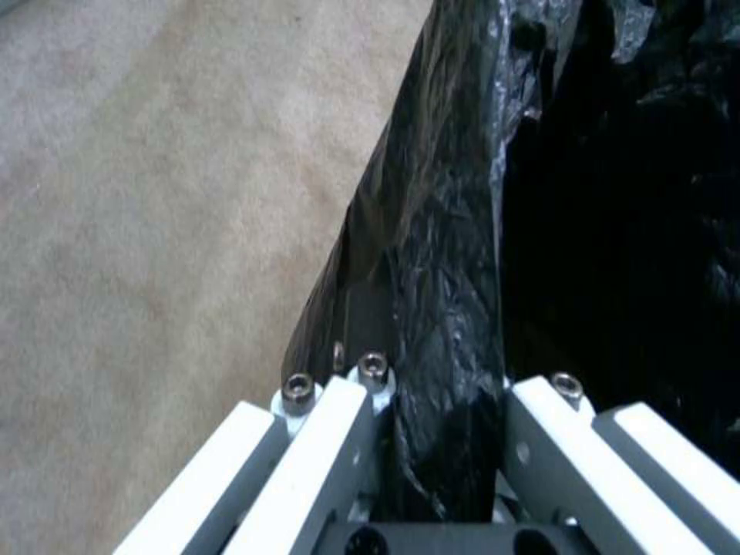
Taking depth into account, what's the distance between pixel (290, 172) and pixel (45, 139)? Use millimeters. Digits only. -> 308
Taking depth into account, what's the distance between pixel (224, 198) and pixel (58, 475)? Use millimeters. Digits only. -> 301
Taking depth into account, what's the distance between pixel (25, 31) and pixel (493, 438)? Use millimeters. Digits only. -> 682
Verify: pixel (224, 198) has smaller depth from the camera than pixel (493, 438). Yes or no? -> no
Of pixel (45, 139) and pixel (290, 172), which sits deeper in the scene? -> pixel (290, 172)
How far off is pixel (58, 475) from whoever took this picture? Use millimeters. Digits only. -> 345
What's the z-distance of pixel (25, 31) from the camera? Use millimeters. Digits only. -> 490
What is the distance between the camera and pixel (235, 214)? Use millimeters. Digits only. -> 530
